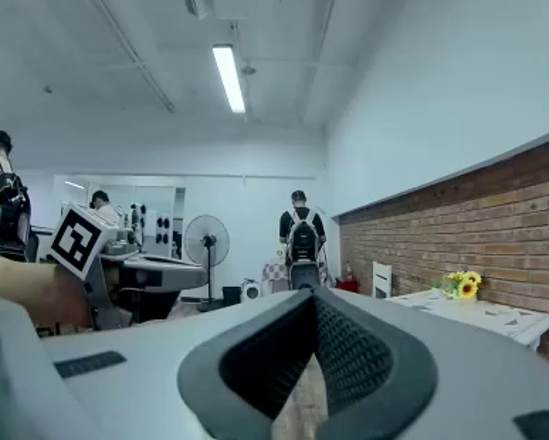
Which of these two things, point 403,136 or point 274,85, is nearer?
point 403,136

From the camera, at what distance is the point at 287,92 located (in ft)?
9.133

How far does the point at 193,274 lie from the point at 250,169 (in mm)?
3439

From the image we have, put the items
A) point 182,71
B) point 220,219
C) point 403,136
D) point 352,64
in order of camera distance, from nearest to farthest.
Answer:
point 403,136
point 352,64
point 182,71
point 220,219

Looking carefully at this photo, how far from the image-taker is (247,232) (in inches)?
137.88

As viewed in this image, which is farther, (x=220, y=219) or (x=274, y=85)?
(x=220, y=219)

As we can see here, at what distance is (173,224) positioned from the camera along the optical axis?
3.631m

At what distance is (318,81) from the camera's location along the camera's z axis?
2395mm

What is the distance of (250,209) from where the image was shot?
3.533 meters

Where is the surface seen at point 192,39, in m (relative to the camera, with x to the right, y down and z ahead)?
(-1.068, -2.041, 1.985)

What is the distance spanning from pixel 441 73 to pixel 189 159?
3.721 meters

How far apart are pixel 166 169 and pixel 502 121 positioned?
4.222 meters

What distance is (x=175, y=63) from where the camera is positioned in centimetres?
237.8

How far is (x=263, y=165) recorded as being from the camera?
3.560 m

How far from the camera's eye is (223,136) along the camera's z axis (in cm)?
361.4

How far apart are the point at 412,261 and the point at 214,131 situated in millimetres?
3585

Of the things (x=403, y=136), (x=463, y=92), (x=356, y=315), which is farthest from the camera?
(x=403, y=136)

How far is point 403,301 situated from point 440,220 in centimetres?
55.5

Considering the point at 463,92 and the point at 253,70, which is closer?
the point at 463,92

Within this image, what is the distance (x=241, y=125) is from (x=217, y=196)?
131.2 cm

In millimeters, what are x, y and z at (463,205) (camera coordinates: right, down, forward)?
(1012, -50, 892)

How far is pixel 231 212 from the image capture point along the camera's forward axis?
139.67 inches

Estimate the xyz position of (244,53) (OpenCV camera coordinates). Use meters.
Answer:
(-0.426, -1.905, 2.088)
